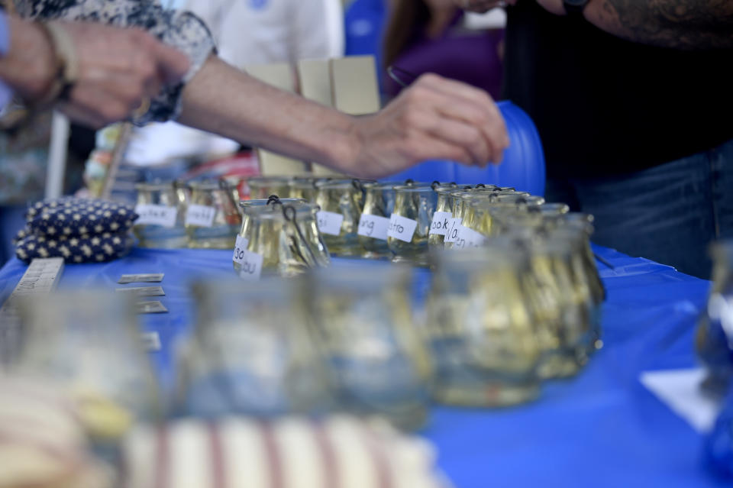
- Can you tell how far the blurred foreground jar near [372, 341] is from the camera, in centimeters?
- Approx. 75.0 cm
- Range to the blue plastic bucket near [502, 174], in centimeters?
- Approx. 134.0 cm
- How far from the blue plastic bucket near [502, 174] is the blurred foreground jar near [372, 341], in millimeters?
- Approx. 625 mm
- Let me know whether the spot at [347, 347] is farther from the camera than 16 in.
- Yes
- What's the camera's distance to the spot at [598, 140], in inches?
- Approx. 56.5 in
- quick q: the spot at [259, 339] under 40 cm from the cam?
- No
